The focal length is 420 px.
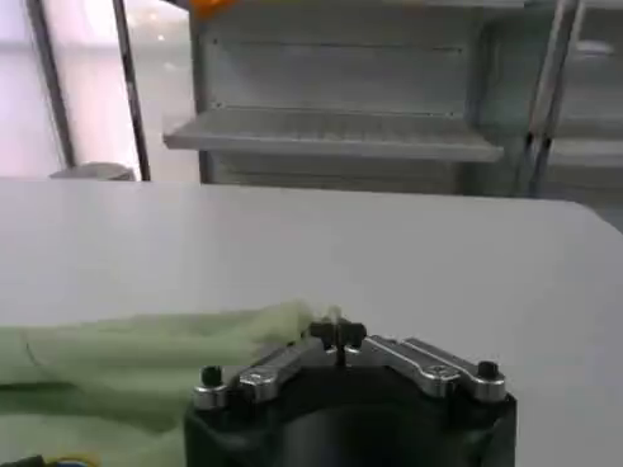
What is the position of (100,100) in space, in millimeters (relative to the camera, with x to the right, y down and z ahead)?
(-856, -538, 1739)

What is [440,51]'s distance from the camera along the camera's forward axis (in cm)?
131.9

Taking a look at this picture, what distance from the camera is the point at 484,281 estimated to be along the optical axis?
386 millimetres

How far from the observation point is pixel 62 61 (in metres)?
1.697

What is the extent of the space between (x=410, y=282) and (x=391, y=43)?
1150mm

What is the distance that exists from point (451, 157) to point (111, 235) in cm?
89.1

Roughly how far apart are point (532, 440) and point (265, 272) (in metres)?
0.249

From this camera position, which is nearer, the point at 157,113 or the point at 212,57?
the point at 212,57

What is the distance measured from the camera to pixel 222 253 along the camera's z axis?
42.9cm

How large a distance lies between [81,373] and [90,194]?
1.220 feet

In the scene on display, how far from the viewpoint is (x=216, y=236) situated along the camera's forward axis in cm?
46.2

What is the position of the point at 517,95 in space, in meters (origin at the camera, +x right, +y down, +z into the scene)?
(0.523, -0.349, 1.051)

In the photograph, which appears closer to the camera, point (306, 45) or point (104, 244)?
point (104, 244)

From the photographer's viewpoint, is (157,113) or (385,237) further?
(157,113)

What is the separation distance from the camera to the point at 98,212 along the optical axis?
516 mm

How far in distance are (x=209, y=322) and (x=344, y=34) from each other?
1.234 metres

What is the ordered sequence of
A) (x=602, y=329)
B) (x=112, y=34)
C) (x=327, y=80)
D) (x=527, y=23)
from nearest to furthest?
(x=602, y=329)
(x=527, y=23)
(x=327, y=80)
(x=112, y=34)

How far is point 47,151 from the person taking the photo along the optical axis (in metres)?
1.882

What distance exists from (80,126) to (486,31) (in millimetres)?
1605

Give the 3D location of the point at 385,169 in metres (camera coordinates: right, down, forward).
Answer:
(0.258, -0.223, 1.469)

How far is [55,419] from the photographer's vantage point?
245mm

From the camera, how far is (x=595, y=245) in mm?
456

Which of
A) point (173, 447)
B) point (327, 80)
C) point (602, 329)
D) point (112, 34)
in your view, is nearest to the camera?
point (173, 447)
